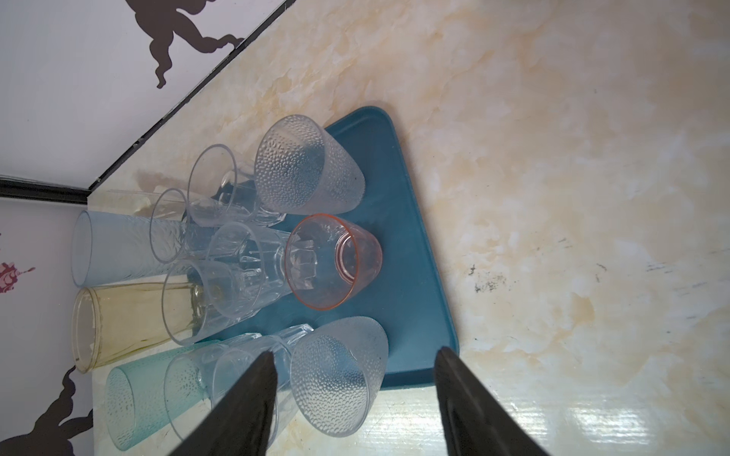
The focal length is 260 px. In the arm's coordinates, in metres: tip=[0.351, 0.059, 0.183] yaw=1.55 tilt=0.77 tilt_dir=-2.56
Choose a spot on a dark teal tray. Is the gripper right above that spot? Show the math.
Dark teal tray: pixel (404, 300)
Spot straight below the gripper: (442, 303)
Error right in the picture ≈ -0.038 m
Error up in the picture ≈ 0.000 m
Picture right, in the arm's axes = (cos(yaw), sin(yaw)) = (cos(1.55), sin(1.55)) = (0.021, 1.000)
Picture up, in the arm's axes = (-sin(yaw), cos(yaw)) = (-1.000, 0.021)
Move = error right × picture right + error up × picture up = -0.038 × (0.021, 1.000) + 0.000 × (-1.000, 0.021) = (-0.001, -0.038) m
New position = tip + move = (0.351, 0.059) + (-0.001, -0.038) = (0.350, 0.021) m
Distance to move = √((-0.001)² + (-0.038)²) = 0.038 m
Lined up (within 0.02 m)? 0.038 ≥ 0.02, so no
